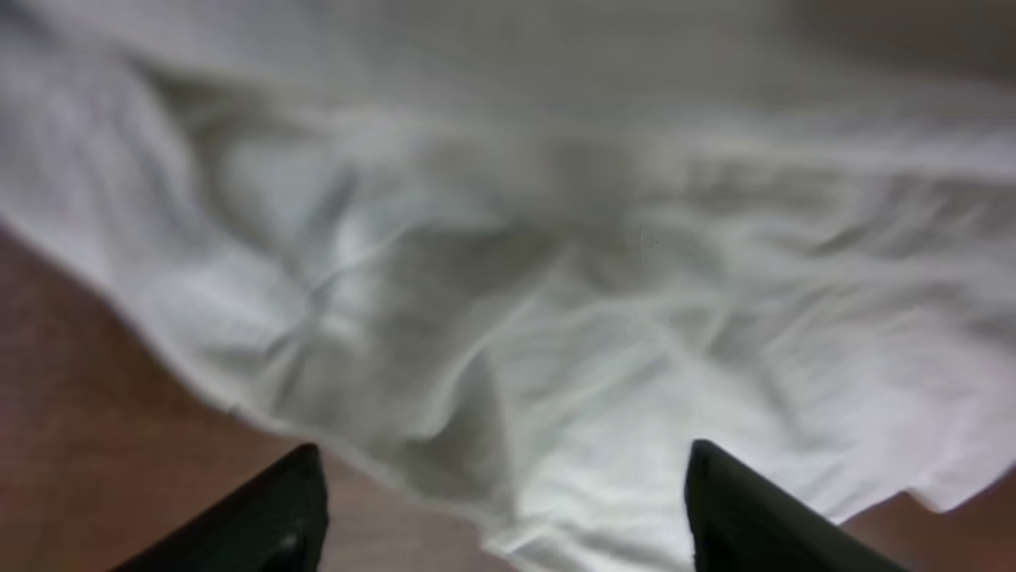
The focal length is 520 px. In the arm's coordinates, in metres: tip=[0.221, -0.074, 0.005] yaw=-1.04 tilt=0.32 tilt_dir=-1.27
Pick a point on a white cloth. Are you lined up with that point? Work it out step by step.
White cloth: at (524, 286)
Where the gripper would land: (479, 400)
Offset right in the image ≈ 0.010 m
Offset up in the image ≈ 0.027 m
Image right, in the arm's axes = (cos(yaw), sin(yaw)) = (cos(-1.04), sin(-1.04)) = (0.506, -0.862)
Image up, in the arm's axes = (-sin(yaw), cos(yaw)) = (0.862, 0.506)
Move = offset right × image right + offset up × image up = 0.010 × (0.506, -0.862) + 0.027 × (0.862, 0.506) = (0.028, 0.005) m
Goal = tip + move = (0.221, -0.074) + (0.028, 0.005) = (0.249, -0.069) m
Distance to move = √(0.028² + 0.005²) = 0.028 m
Lined up (within 0.02 m)? 0.028 ≥ 0.02, so no
